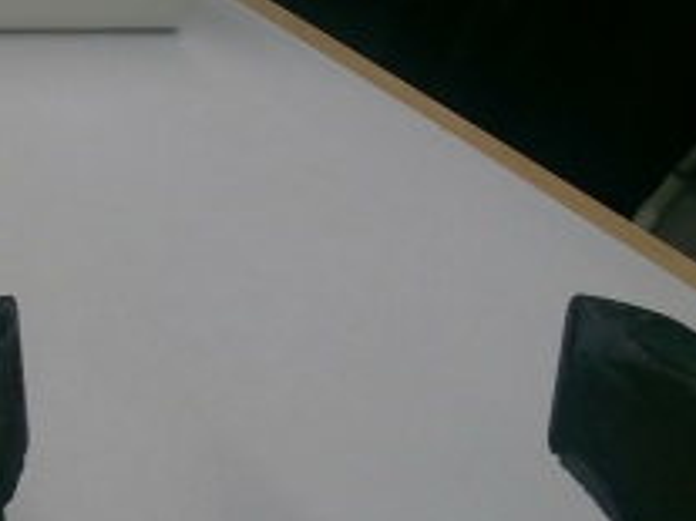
(1) Depth-wise, which is further back, the spot at (x=458, y=442) or the spot at (x=687, y=317)?
Solution: spot at (x=687, y=317)
(2) Depth-wise, which is further back, the spot at (x=616, y=257) or the spot at (x=89, y=210)?
Solution: spot at (x=616, y=257)
(3) Depth-wise, which is further back, the spot at (x=166, y=85) or the spot at (x=411, y=361)?
Solution: spot at (x=166, y=85)
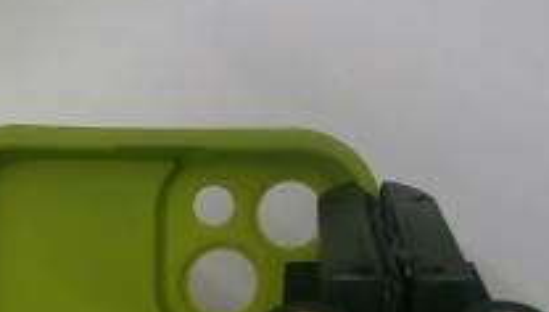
(4) Depth-wise, which is further back, the spot at (x=339, y=263) or the spot at (x=455, y=109)?
Solution: spot at (x=455, y=109)
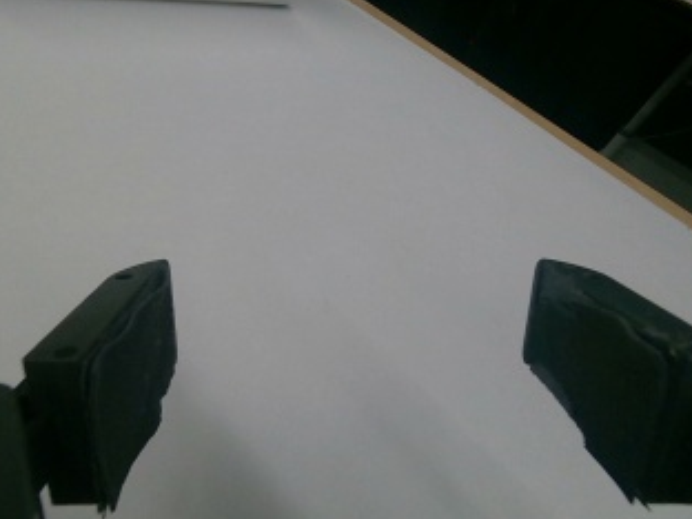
(5) Depth-wise, which is further back, the spot at (x=444, y=151) or the spot at (x=123, y=280)?
Solution: spot at (x=444, y=151)
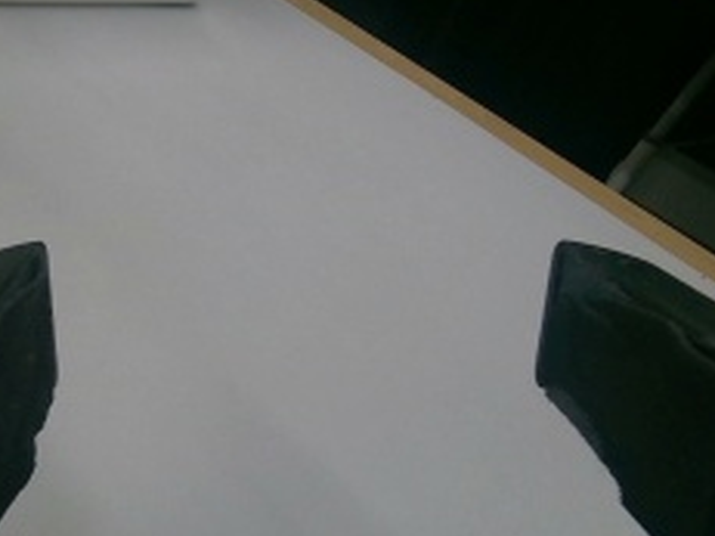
(6) Depth-wise, which is further back, the spot at (x=267, y=122) or the spot at (x=150, y=193)?
Solution: spot at (x=267, y=122)
